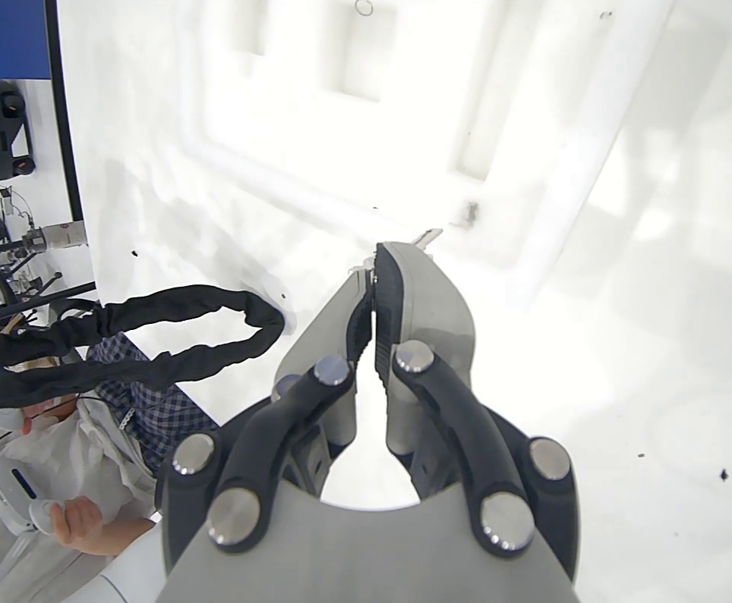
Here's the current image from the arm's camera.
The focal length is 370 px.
Camera distance of the surface at (301,226)?
a. 31.2 cm
b. 64.7 cm
Answer: a
Give the 3D distance separating the surface at (196,177) and the surface at (477,481).
a. 18.4 cm
b. 8.4 cm
c. 40.4 cm
Answer: c
How far is the surface at (196,177) from where the picture was taken?
a. 299.3 cm
b. 37.5 cm
c. 74.9 cm
d. 149.7 cm
Answer: b
the surface at (477,481) further than 20 cm from cam
a. Yes
b. No
Answer: b
Need depth of the surface at (561,9) from the camera.
a. 6.0 cm
b. 28.6 cm
c. 62.5 cm
d. 13.0 cm
Answer: d
